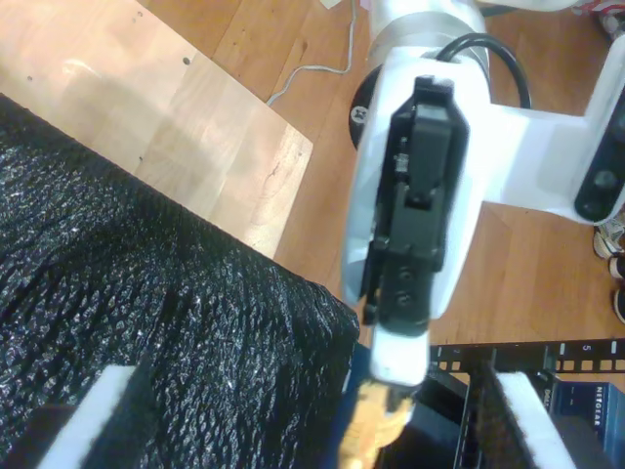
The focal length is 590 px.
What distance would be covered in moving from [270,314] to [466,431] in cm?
21.0

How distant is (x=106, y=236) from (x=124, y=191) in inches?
1.57

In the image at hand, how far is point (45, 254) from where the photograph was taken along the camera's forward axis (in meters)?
0.421

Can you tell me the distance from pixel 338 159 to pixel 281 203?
4.024 ft

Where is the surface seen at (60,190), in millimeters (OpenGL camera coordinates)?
(-188, 31, -434)

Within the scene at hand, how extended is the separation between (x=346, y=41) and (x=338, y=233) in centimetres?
67.1

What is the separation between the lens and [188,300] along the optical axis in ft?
1.594

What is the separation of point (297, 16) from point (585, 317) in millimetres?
1830

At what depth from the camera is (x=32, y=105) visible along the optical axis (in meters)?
0.525

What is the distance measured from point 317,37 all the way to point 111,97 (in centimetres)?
146.3

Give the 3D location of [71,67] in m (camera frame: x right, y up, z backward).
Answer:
(-0.229, 0.152, -0.553)

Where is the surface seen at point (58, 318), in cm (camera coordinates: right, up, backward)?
(-18.4, -6.0, -42.2)

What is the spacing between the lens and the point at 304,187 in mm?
1789

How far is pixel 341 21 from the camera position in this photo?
202.2 centimetres

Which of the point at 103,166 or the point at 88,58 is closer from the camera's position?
the point at 103,166

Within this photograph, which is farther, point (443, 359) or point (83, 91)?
point (443, 359)

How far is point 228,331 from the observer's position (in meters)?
0.507

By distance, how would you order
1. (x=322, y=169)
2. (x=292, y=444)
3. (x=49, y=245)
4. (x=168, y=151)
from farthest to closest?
(x=322, y=169)
(x=168, y=151)
(x=292, y=444)
(x=49, y=245)

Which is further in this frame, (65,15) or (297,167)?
(297,167)

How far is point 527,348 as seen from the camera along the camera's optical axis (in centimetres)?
54.3

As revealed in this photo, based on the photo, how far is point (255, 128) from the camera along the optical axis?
69.0cm

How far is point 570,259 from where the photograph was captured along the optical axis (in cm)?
267.8

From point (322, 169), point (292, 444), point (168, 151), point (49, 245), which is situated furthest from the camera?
point (322, 169)
